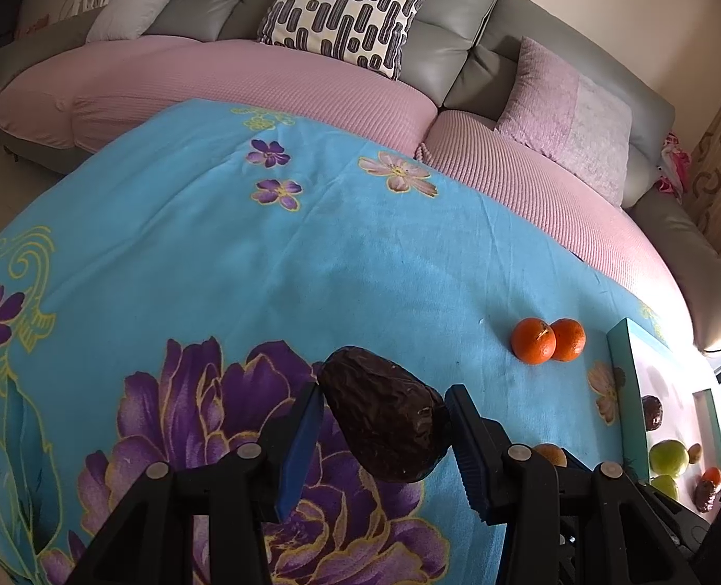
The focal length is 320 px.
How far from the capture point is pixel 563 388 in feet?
0.685

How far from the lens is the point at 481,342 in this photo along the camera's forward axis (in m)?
0.214

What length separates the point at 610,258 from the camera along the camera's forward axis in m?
0.420

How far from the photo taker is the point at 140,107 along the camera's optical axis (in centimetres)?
39.2

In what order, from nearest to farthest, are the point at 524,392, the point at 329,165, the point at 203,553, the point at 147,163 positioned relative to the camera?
the point at 203,553
the point at 524,392
the point at 147,163
the point at 329,165

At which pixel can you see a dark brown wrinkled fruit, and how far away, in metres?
(386, 413), 0.097 metres

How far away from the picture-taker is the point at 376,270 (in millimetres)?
223

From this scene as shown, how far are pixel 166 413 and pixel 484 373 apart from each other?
0.189m

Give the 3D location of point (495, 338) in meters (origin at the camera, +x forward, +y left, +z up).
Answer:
(0.221, -0.100, -0.034)

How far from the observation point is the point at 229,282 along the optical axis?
0.587 ft

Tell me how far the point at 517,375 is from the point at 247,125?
348 mm

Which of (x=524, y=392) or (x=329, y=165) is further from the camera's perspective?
(x=329, y=165)

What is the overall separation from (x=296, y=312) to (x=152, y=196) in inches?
5.87

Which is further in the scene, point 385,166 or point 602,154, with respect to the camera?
point 602,154

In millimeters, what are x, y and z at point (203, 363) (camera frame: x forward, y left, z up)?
(143, 78, -34)

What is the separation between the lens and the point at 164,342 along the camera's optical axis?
0.142 meters

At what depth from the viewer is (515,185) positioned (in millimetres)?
436

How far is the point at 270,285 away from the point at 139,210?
120 millimetres

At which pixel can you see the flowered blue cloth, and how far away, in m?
[218, 262], 0.185 m
